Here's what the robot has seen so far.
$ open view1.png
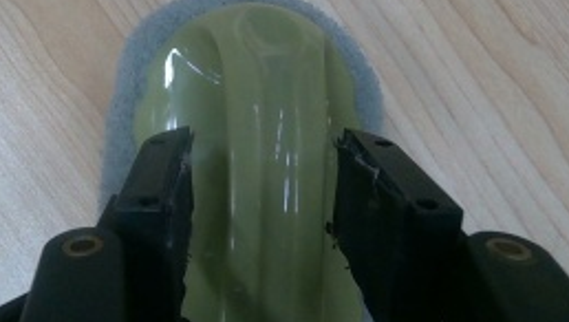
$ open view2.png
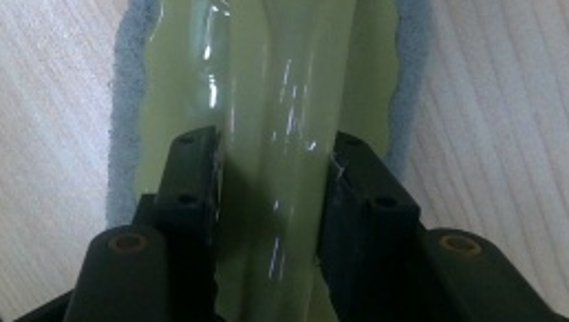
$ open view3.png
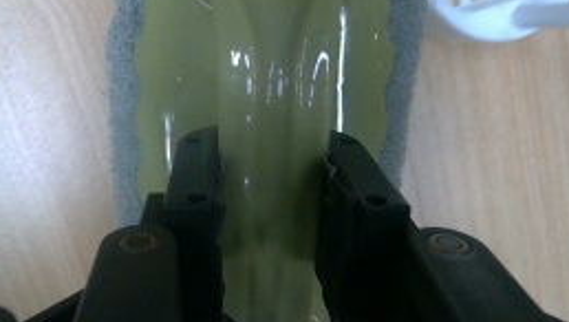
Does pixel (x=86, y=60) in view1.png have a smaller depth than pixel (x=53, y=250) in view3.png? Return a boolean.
true
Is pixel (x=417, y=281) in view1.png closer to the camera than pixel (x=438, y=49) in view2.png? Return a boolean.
true
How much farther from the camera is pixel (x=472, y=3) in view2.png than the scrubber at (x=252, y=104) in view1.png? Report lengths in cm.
5.1 cm
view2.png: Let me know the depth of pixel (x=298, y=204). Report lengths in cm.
~9.1 cm
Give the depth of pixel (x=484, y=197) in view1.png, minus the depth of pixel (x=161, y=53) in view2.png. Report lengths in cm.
7.5 cm
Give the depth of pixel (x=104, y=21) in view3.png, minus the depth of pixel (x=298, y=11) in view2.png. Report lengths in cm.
7.1 cm
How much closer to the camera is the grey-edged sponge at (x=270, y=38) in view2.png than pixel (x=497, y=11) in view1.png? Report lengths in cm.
9.8 cm
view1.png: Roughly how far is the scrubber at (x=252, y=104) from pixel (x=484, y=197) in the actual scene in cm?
~11.2 cm
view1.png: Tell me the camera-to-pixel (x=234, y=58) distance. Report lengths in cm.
~9.5 cm
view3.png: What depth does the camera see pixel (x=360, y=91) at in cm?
~11.3 cm
